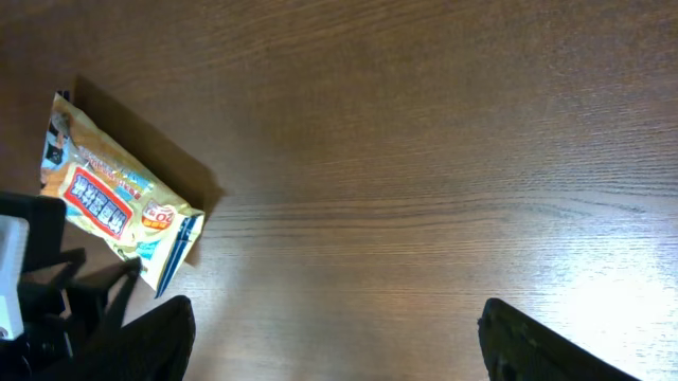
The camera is 29.7 centimetres above the tabletop.
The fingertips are 22.2 centimetres off the tabletop.
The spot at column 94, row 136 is 2.7 centimetres above the tabletop.
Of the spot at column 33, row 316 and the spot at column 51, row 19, the spot at column 33, row 316 is higher.
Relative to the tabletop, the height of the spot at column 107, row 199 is 4.9 centimetres.
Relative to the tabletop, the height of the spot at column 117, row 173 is 4.0 centimetres.
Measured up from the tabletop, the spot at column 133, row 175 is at 3.7 centimetres.
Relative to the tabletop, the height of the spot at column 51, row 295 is 17.4 centimetres.
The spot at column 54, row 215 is 16.8 centimetres above the tabletop.
